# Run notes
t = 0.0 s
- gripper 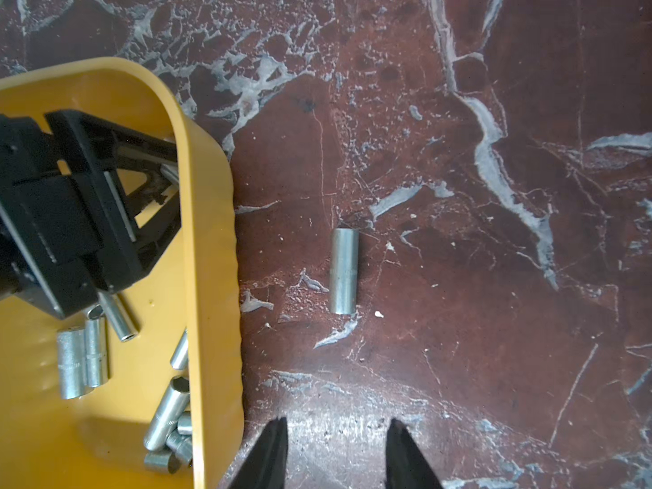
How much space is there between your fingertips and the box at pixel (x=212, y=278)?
4.0 inches

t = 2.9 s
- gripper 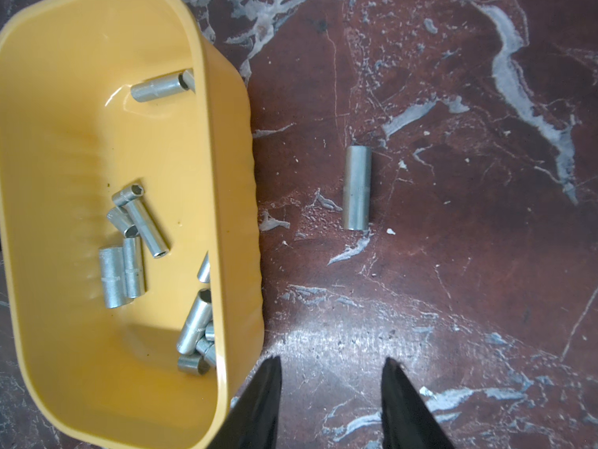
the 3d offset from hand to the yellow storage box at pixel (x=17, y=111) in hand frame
left 8.2 inches, up 2.8 inches, forward 4.9 inches

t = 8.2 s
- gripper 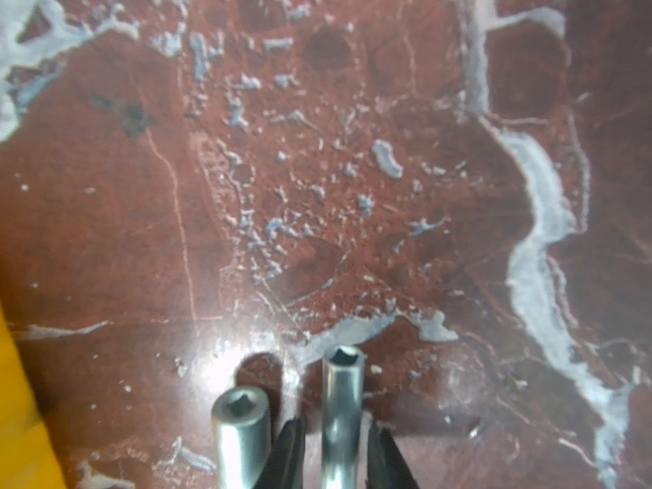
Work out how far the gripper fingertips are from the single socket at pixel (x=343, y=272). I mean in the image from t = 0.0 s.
3.8 inches

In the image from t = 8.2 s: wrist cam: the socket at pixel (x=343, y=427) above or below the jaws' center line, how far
up 0.3 inches

